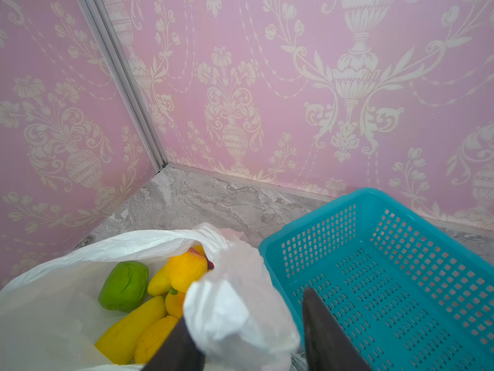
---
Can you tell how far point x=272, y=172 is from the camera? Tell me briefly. Around 59 centimeters.
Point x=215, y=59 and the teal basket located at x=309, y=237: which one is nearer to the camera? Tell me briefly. It's the teal basket located at x=309, y=237.
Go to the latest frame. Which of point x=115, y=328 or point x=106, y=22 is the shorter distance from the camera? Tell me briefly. The closer one is point x=115, y=328.
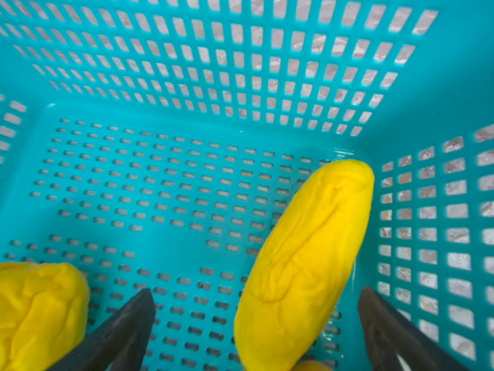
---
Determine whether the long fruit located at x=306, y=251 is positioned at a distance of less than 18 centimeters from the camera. yes
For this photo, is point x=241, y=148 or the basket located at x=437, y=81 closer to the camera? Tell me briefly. Pretty sure it's the basket located at x=437, y=81.
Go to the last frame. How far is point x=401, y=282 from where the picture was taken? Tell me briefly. It's roughly 12 centimeters from the lens.
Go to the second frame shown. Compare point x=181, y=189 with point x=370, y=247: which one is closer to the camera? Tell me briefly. Point x=370, y=247 is closest.
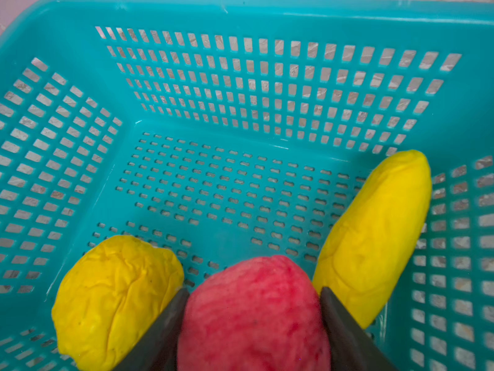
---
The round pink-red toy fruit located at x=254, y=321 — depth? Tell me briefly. Somewhere near 8 centimeters.
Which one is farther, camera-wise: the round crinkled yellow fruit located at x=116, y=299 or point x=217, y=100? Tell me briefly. Probably point x=217, y=100.
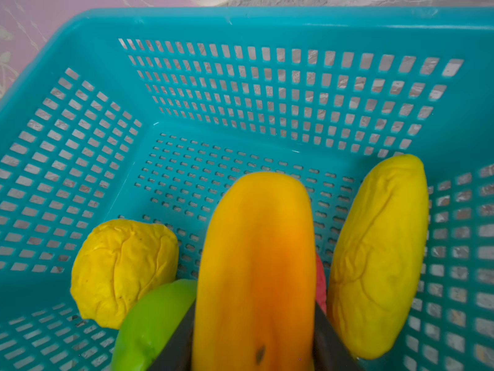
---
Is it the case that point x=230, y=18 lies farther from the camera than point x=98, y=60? no
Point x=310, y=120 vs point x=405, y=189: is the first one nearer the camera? no
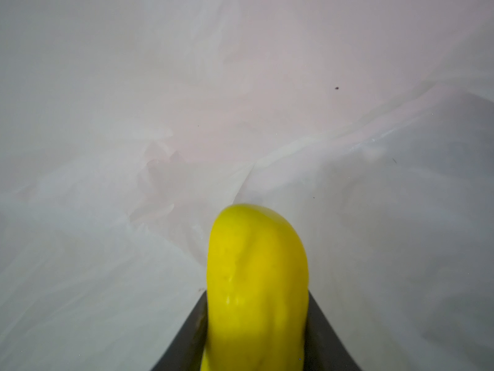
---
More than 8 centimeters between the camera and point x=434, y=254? yes
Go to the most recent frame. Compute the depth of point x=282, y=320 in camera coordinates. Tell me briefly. About 7 centimeters from the camera.
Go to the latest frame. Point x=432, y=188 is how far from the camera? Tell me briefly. About 14 centimeters.
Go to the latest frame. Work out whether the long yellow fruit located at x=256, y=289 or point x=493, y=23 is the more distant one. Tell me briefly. The farther one is point x=493, y=23.
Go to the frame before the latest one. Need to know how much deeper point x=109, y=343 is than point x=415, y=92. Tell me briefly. It's 5 centimeters farther away.
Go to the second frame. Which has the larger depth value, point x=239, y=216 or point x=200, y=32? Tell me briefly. Point x=239, y=216, by depth.
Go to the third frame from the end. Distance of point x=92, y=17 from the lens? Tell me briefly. Its depth is about 16 centimeters.
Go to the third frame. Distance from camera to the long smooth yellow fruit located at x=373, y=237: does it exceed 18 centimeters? no
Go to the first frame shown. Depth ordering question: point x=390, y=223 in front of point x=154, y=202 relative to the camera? yes
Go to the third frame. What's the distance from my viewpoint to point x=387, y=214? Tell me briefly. Somewhere near 12 centimeters.
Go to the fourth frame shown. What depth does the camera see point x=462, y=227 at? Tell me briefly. It's roughly 12 centimeters from the lens.
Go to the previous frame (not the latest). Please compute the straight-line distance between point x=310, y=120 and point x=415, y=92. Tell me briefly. Just about 7 centimeters.
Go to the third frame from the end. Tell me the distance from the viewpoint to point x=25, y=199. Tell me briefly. It's 18 centimeters away.
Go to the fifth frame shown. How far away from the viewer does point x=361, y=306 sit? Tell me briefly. It's 15 centimeters away.
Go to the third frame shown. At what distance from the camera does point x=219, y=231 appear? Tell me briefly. It's about 19 centimeters away.
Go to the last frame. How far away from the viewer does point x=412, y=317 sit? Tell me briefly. Looks like 12 centimeters.
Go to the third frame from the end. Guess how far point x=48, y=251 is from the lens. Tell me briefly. Around 19 centimeters.
